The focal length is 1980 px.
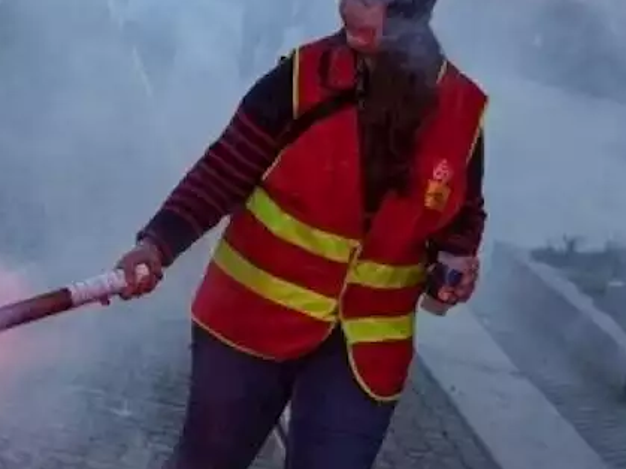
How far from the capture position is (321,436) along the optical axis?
453 cm

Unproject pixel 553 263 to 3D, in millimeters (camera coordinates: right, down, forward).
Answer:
(1447, 175, 11862)

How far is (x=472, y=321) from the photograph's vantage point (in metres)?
10.7

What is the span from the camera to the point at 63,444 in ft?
21.8

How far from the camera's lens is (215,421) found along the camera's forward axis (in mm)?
4663

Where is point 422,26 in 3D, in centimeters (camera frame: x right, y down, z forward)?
(25, -48, 457)

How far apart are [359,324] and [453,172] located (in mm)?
410

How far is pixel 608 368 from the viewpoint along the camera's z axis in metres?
9.57

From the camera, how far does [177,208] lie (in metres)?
4.70

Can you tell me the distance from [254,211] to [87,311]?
434 cm

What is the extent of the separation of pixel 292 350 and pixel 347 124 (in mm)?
533

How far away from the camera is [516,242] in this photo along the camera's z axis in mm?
13658

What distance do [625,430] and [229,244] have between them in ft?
14.8

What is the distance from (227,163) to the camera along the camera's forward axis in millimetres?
4648

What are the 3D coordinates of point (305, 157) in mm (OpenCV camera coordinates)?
(-17, -176, 4508)

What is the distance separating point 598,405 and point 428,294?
15.5 feet

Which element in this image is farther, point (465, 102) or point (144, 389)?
point (144, 389)

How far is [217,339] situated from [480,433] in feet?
11.8

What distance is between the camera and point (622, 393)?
9.38m
